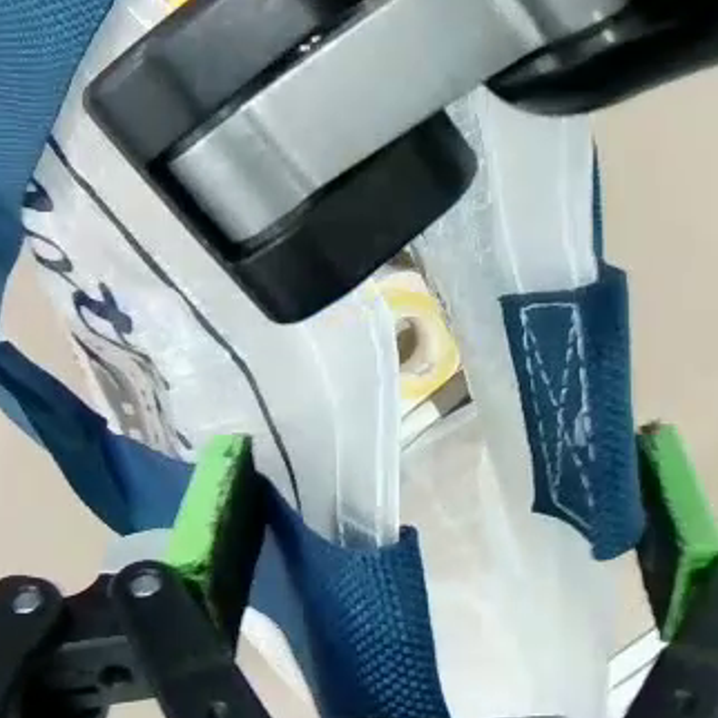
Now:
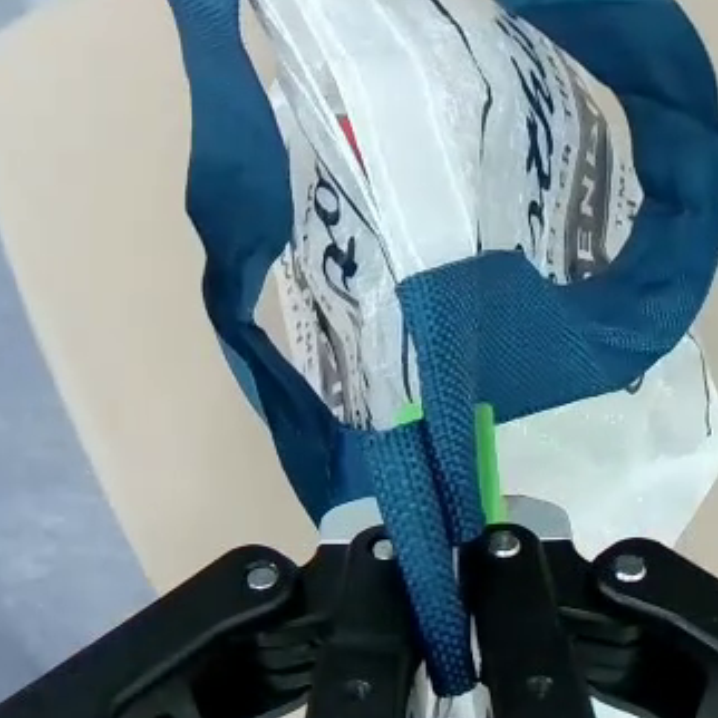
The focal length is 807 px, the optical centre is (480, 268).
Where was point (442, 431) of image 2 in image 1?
moved
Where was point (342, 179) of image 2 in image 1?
moved
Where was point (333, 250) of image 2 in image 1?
moved
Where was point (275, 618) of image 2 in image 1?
on the gripper
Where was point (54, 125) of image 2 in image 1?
out of view
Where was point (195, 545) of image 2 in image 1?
out of view
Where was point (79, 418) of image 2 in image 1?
out of view
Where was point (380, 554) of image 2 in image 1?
on the gripper
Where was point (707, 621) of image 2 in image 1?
on the gripper
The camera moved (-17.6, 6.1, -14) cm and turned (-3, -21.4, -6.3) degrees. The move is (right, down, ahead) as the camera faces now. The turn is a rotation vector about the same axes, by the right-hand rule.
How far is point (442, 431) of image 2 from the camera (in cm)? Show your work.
Same point in image 1: it moved, so can't triangulate
Depth ≈ 11.9 cm
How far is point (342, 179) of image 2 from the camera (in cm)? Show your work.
Same point in image 1: it moved, so can't triangulate
Depth ≈ 12.7 cm
